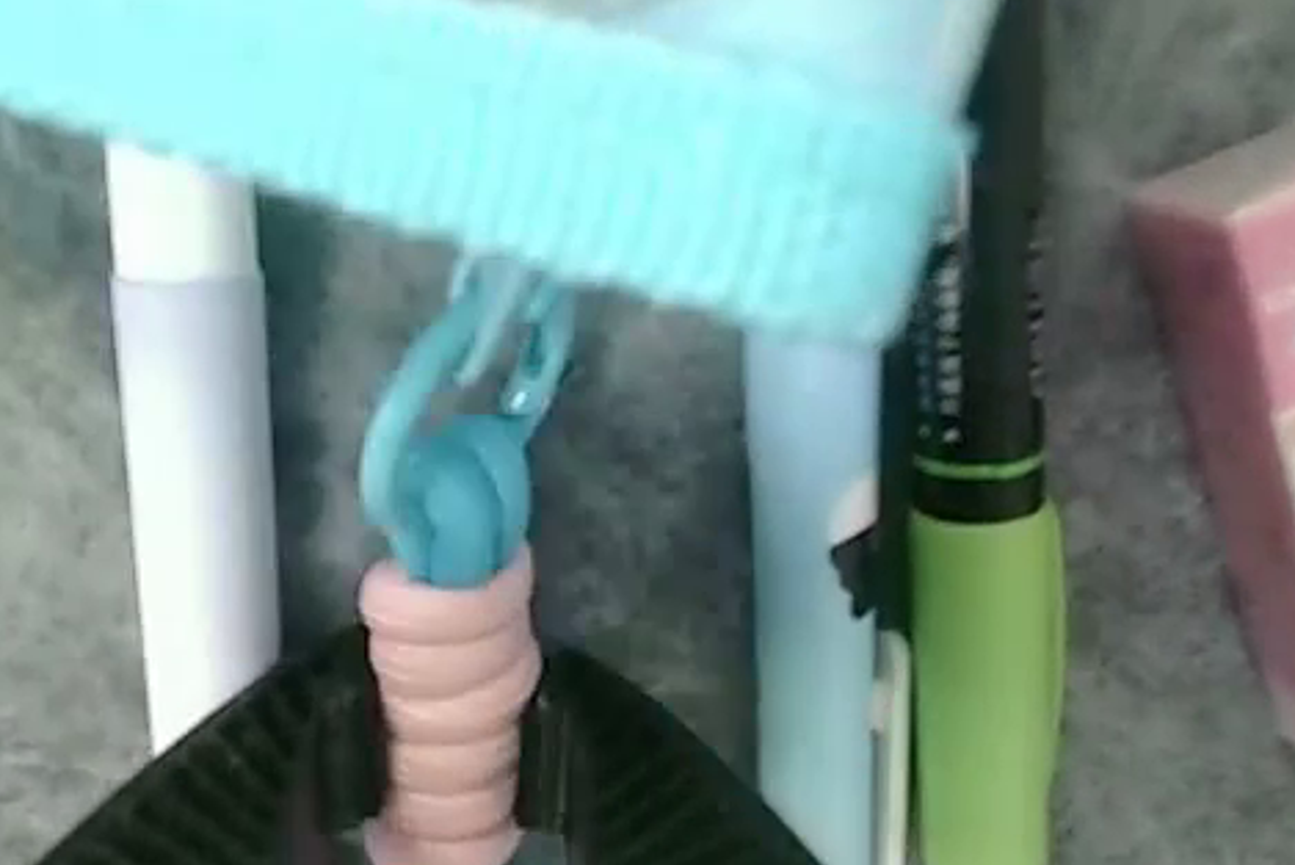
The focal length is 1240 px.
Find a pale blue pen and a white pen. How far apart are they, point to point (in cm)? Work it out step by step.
Pale blue pen: at (818, 620), depth: about 10.9 cm
White pen: at (186, 451), depth: about 10.4 cm
Offset in the image plane: about 5.6 cm
Depth offset = 10.9 - 10.4 = 0.5 cm
Total distance = sqrt(offset in the image plane^2 + depth offset^2) = sqrt(5.6^2 + 0.5^2) = 5.6 cm
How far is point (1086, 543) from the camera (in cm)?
11.7
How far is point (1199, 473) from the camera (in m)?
0.12
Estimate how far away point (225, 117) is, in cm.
6.1
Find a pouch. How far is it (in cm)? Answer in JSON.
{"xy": [302, 26], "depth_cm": 5.9}
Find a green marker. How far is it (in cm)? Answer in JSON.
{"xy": [984, 675], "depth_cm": 10.9}
